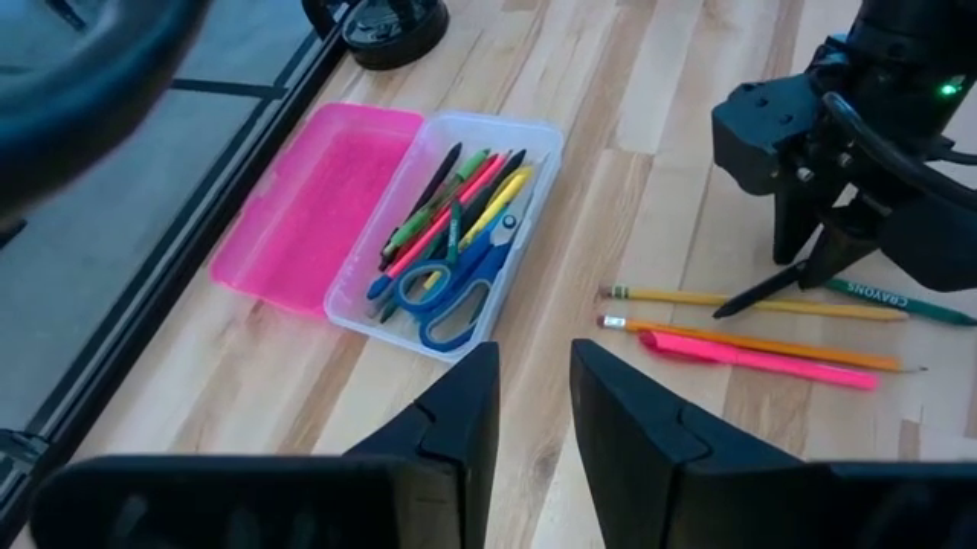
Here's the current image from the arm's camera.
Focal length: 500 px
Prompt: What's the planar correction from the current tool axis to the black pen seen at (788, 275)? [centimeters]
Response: Right: 19.0 cm and down: 5.5 cm

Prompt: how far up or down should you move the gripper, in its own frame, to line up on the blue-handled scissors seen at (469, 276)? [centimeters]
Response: Down: 7.3 cm

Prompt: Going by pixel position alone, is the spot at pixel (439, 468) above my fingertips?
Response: No

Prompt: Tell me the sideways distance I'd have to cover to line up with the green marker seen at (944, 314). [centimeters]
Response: Right: 26.4 cm

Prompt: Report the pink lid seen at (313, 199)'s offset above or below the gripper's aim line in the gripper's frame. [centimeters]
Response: Down: 3.7 cm

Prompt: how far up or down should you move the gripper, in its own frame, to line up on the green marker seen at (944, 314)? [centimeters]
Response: Down: 6.6 cm

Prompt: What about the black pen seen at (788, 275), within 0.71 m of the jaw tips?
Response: Yes

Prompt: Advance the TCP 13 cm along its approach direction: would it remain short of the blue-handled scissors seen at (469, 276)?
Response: Yes

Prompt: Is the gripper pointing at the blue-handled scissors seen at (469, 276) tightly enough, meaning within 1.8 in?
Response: No

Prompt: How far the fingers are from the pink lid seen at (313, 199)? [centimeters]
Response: 44.1 cm

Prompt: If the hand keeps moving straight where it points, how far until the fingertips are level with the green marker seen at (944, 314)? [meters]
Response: 0.177 m

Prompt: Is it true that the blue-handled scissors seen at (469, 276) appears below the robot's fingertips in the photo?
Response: No

